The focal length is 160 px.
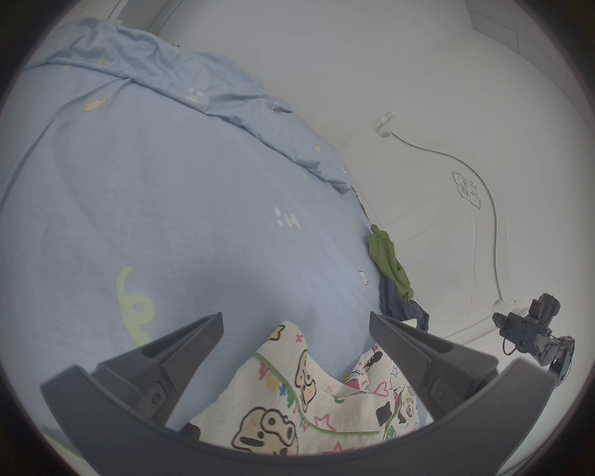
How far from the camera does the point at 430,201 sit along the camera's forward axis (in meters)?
0.67

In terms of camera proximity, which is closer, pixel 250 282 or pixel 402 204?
pixel 250 282

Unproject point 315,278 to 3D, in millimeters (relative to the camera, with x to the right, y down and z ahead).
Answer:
(24, 53, 211)

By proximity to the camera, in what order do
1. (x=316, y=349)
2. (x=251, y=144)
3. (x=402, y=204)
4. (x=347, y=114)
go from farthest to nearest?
1. (x=347, y=114)
2. (x=402, y=204)
3. (x=251, y=144)
4. (x=316, y=349)

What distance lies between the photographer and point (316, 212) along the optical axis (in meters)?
0.33

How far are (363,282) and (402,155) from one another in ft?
2.89

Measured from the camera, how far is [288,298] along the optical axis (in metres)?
0.16

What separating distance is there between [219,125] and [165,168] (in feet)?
0.56

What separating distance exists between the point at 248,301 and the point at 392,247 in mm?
474

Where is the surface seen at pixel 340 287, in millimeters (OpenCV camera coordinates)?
(69, 78, 247)

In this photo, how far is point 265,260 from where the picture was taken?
0.536 feet

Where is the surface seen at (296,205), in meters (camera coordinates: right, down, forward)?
(-0.002, -0.057, 0.278)

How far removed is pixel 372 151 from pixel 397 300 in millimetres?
944

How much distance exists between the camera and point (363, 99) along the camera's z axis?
3.457 feet

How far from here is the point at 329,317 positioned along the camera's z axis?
0.19 metres

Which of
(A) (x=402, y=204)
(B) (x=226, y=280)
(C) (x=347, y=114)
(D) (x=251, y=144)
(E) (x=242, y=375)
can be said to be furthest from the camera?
(C) (x=347, y=114)

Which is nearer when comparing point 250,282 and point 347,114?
point 250,282

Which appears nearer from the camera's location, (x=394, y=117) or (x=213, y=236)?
(x=213, y=236)

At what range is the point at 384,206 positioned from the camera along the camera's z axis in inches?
32.94

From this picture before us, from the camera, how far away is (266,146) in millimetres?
329

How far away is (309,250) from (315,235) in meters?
0.05

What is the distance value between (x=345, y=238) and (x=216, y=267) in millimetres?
327

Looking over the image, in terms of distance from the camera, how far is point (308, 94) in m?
1.04
